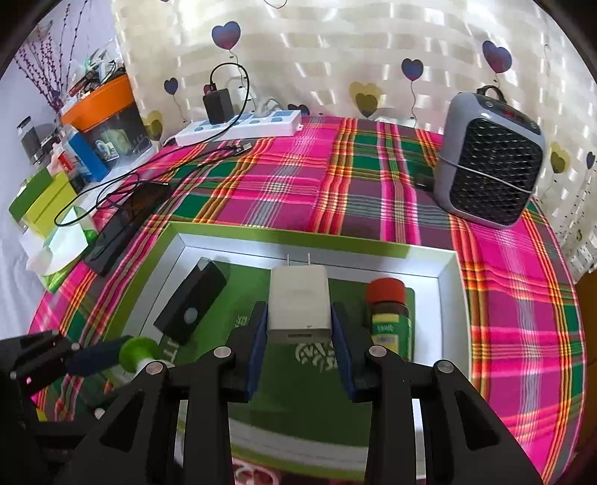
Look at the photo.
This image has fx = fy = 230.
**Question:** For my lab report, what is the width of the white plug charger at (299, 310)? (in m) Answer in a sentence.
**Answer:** Side to side, the width of the white plug charger at (299, 310) is about 0.032 m.

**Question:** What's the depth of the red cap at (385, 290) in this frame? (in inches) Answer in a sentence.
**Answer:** The red cap at (385, 290) lies at roughly 5.1 in from the camera.

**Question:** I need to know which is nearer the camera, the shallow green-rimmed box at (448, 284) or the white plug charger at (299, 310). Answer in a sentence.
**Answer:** Comparing the shallow green-rimmed box at (448, 284) and the white plug charger at (299, 310), the smaller distance from the camera belongs to the white plug charger.

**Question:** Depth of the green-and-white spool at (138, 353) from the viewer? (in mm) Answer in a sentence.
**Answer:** The distance between the lens and the green-and-white spool at (138, 353) is 104 mm.

